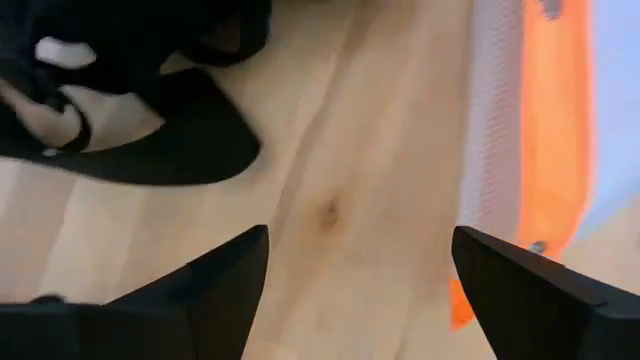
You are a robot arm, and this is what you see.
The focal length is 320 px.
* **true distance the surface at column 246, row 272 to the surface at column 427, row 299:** 145 mm
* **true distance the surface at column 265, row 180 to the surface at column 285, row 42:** 90 mm
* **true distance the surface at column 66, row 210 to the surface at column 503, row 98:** 298 mm
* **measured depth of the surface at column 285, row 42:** 208 mm
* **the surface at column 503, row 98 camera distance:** 189 mm
